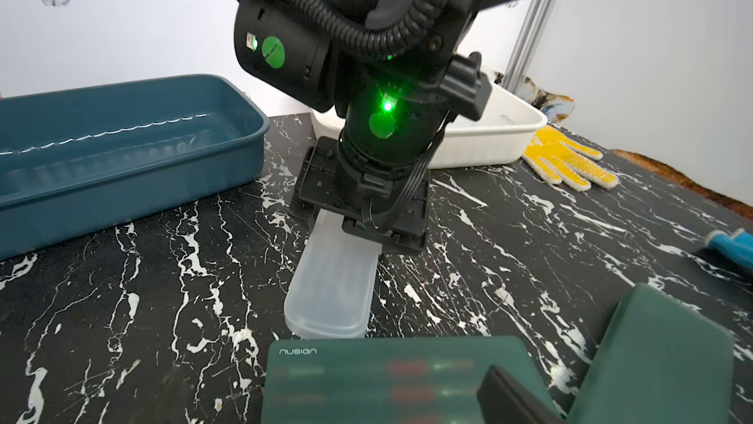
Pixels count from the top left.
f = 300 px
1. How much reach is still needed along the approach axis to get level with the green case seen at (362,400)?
Around 0.067 m to go.
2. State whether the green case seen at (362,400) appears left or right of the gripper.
The answer is right.
